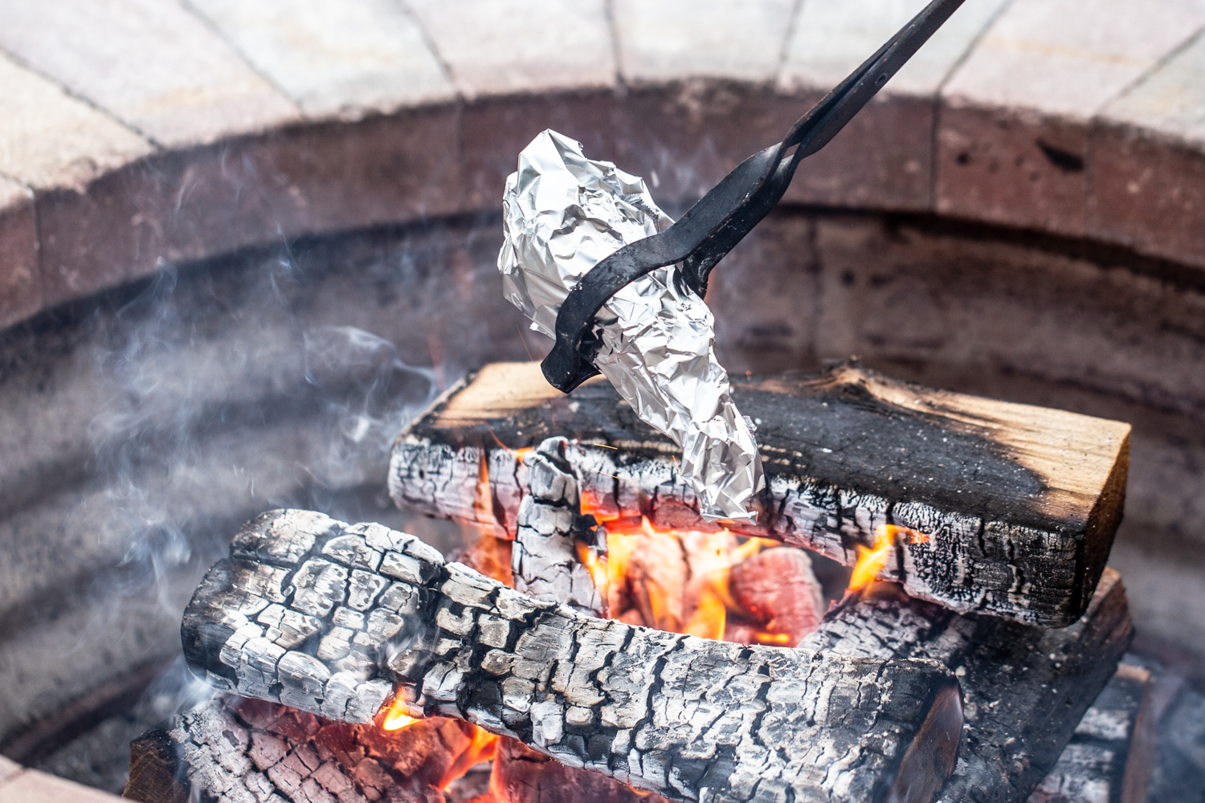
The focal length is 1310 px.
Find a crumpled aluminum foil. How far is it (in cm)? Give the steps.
Position in the image: (635, 318)
Edge pixels: (523, 152), (751, 516)
Apparent span = √((751 − 523)² + (516 − 152)²) = 430 px
Physical span ≈ 18.9 cm
Distance = focal length × physical span / apparent span = 1310 × 18.9 / 430 = 57.6 cm
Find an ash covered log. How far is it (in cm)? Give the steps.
Position in the image: (817, 477)
Edge pixels: (402, 434), (1118, 513)
Apparent span = √((1118 − 402)² + (513 − 434)²) = 720 px
Physical span ≈ 37.3 cm
Distance = focal length × physical span / apparent span = 1310 × 37.3 / 720 = 67.9 cm
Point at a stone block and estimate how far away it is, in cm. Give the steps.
Position in the image: (247, 197)
Edge pixels: (41, 245), (457, 147)
Apparent span = √((457 − 41)² + (245 − 147)²) = 427 px
Physical span ≈ 28.1 cm
Distance = focal length × physical span / apparent span = 1310 × 28.1 / 427 = 86.2 cm
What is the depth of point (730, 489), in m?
0.59
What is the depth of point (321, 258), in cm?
92.6
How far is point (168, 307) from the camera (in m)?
0.86
